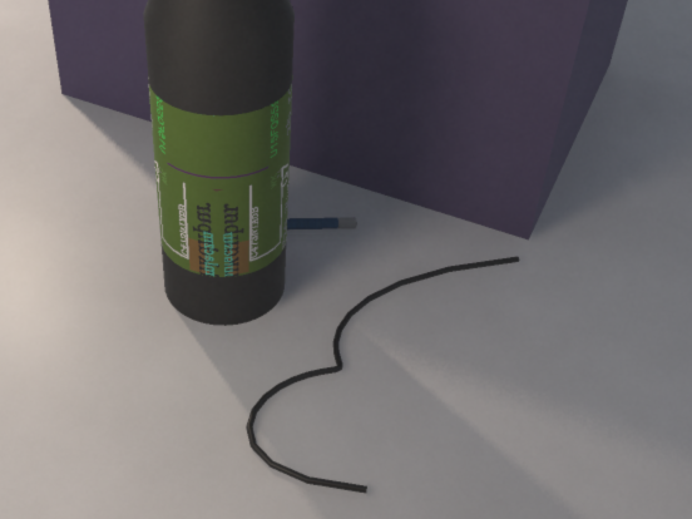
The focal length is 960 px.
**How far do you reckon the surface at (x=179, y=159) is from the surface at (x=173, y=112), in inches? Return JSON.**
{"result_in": 1.1}

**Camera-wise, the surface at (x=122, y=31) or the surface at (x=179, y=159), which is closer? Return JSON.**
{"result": "surface at (x=179, y=159)"}

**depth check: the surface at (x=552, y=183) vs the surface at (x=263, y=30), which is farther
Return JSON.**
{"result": "surface at (x=552, y=183)"}

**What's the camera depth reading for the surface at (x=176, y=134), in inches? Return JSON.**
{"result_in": 19.3}

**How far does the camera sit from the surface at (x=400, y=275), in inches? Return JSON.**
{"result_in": 24.4}

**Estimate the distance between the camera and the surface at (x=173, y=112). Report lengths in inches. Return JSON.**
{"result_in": 19.0}

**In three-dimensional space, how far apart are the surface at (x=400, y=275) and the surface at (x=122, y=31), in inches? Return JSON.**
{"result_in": 10.7}

